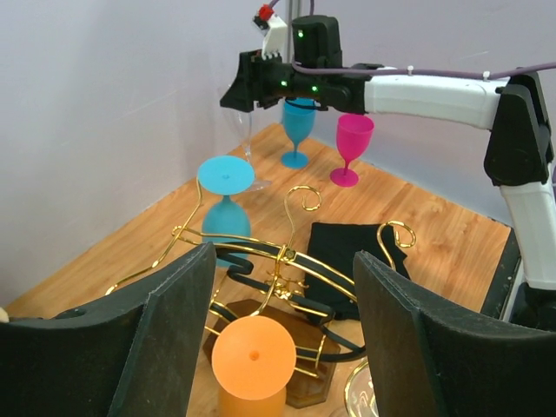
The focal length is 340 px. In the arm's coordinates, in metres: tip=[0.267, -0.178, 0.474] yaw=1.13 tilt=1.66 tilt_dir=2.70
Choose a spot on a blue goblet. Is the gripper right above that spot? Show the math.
Blue goblet: pixel (224, 175)
Spot straight below the gripper: (281, 394)
Offset right in the image ≈ -0.083 m
Offset up in the image ≈ 0.265 m
Image right, in the arm's axes = (cos(yaw), sin(yaw)) = (cos(1.13), sin(1.13)) = (0.427, 0.904)
Image up, in the arm's axes = (-sin(yaw), cos(yaw)) = (-0.904, 0.427)
Move = offset right × image right + offset up × image up = -0.083 × (0.427, 0.904) + 0.265 × (-0.904, 0.427) = (-0.275, 0.038) m
New position = tip + move = (0.267, -0.178) + (-0.275, 0.038) = (-0.008, -0.140) m
Distance to move = √((-0.275)² + 0.038²) = 0.278 m
Lined up (within 0.02 m)? 0.278 ≥ 0.02, so no
